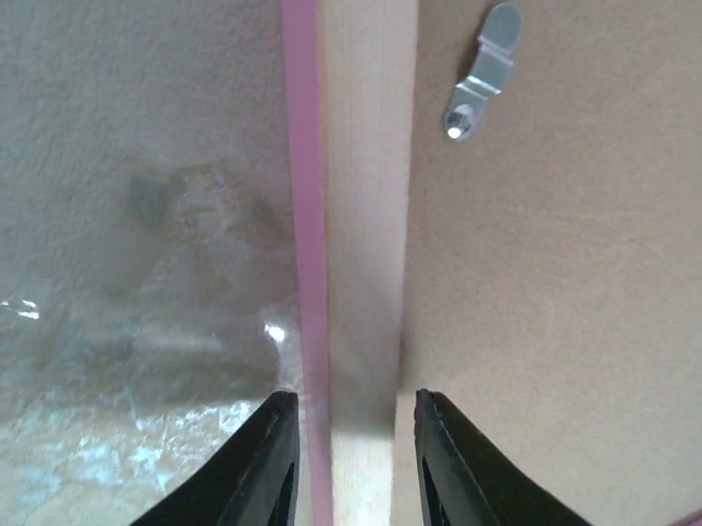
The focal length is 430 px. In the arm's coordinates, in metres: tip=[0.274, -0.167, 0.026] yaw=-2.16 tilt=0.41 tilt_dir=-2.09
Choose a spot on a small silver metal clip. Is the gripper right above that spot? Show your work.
Small silver metal clip: pixel (483, 71)
Going straight down, the gripper lands at: (348, 400)
Gap right in the picture ≈ 0.028 m
Gap up in the picture ≈ 0.069 m
Picture right, in the arm's axes = (cos(yaw), sin(yaw)) = (cos(-2.16), sin(-2.16)) = (-0.556, -0.831)
Picture up, in the arm's axes = (-sin(yaw), cos(yaw)) = (0.831, -0.556)
Move = gap right · picture right + gap up · picture up = 0.028 · (-0.556, -0.831) + 0.069 · (0.831, -0.556) = (0.042, -0.062) m
Target = tip + move = (0.274, -0.167) + (0.042, -0.062) = (0.316, -0.229) m
Distance to move = √(0.042² + (-0.062)²) = 0.075 m
Lined up (within 0.02 m)? 0.075 ≥ 0.02, so no
